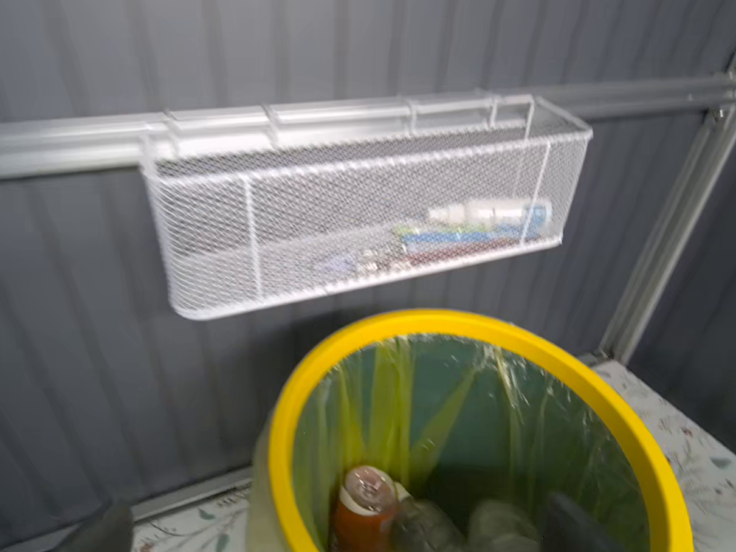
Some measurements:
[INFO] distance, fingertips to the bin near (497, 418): 14.2 inches
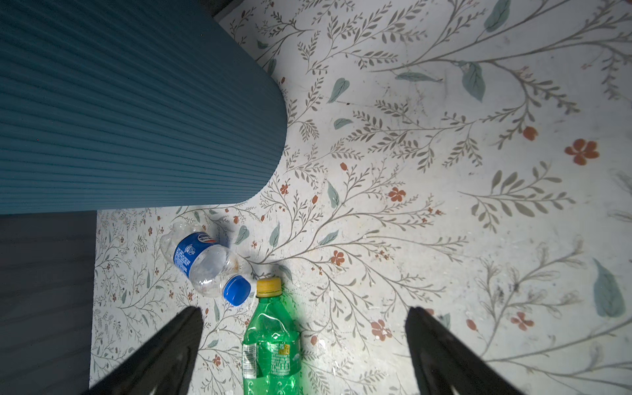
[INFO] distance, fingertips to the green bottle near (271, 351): 7.8 inches
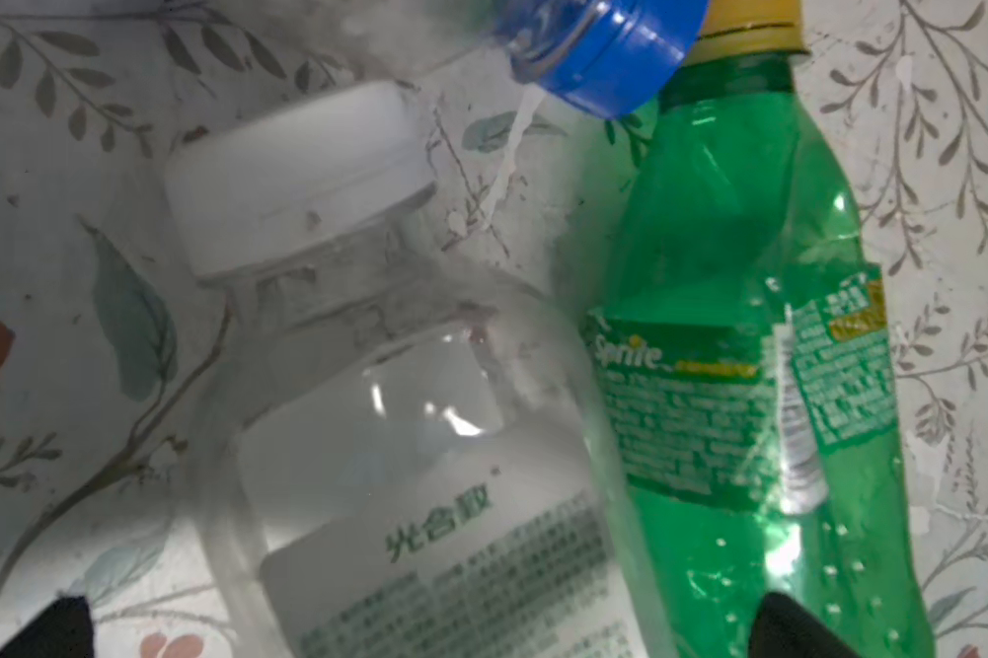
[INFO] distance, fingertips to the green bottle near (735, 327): 2.8 inches
